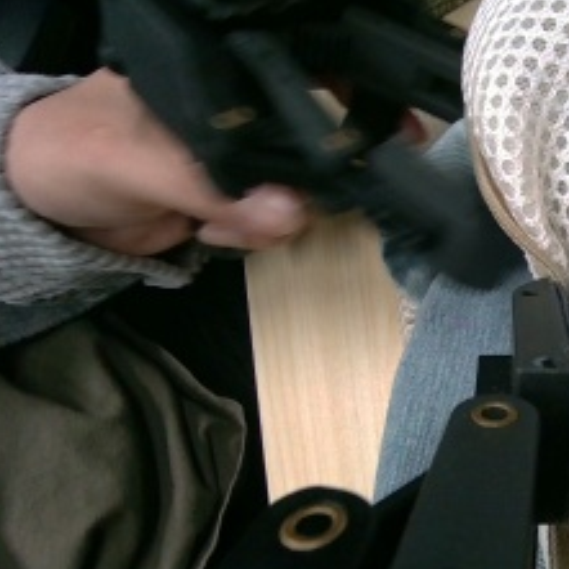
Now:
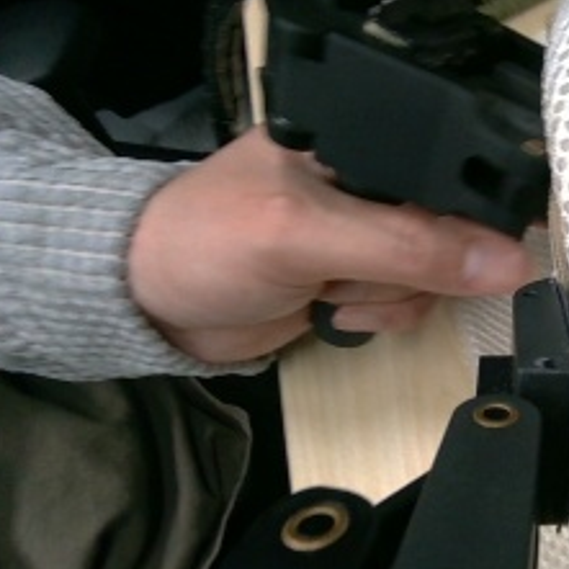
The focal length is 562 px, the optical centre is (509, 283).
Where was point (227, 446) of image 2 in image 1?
[223, 439]
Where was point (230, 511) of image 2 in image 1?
[226, 504]
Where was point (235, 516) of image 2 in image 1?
[231, 509]
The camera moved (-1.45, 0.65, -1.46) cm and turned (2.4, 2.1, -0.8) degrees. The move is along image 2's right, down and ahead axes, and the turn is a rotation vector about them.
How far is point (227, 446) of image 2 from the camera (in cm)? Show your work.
Same point in image 1: (223, 439)
Lens distortion: small
With the camera's turn undone = (223, 439) rotated by (-2.4, -2.1, 0.8) degrees = (190, 464)
Shift in x = 190 - 227 = -37 px
Pixels from centre = 190 - 509 = -319 px
Depth = (focal length * move right - pixels from centre * move ahead) / shift = (562 * (-1.45) - (-319) * (-1.46)) / (-37) = (-814.9 - 465.74) / (-37) = -1280.64 / (-37) = 34.6 cm
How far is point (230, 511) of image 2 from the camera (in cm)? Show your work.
Same point in image 1: (226, 504)
Lens distortion: small
With the camera's turn undone = (226, 504) rotated by (-2.4, -2.1, 0.8) degrees = (191, 532)
Shift in x = 191 - 230 = -39 px
Pixels from centre = 191 - 509 = -318 px
Depth = (focal length * move right - pixels from centre * move ahead) / shift = (562 * (-1.45) - (-318) * (-1.46)) / (-39) = (-814.9 - 464.28) / (-39) = -1279.18 / (-39) = 32.8 cm
